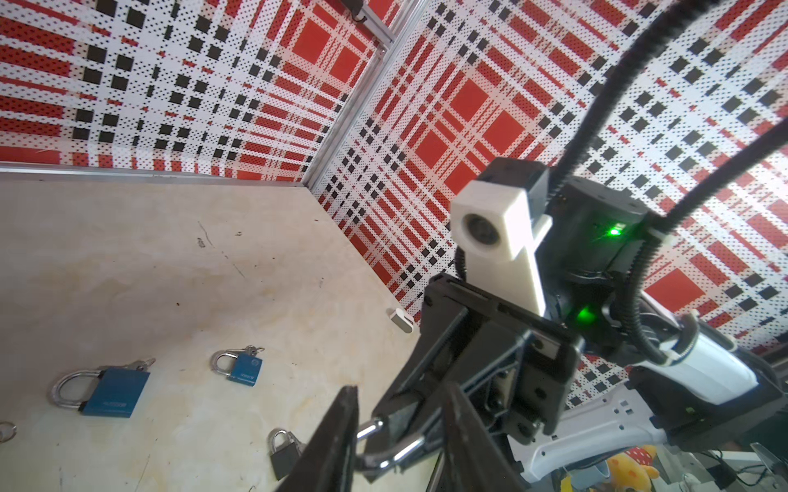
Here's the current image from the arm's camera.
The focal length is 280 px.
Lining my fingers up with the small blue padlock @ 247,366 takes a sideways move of 22 cm to the left.
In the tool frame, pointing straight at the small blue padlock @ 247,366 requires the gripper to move down.
